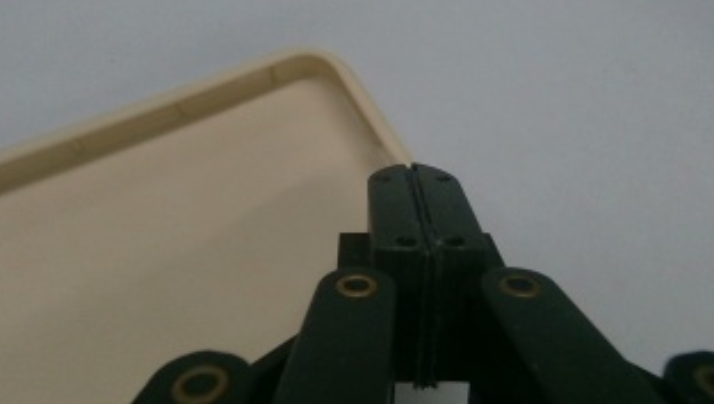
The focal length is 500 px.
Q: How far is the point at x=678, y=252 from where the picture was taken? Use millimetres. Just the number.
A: 129
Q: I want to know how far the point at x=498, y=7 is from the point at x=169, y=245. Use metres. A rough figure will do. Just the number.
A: 0.13
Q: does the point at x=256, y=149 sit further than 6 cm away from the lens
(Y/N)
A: Y
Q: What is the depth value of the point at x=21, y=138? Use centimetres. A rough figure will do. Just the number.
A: 13
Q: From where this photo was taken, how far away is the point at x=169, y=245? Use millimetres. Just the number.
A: 109
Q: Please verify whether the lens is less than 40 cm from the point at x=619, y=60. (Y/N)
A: Y
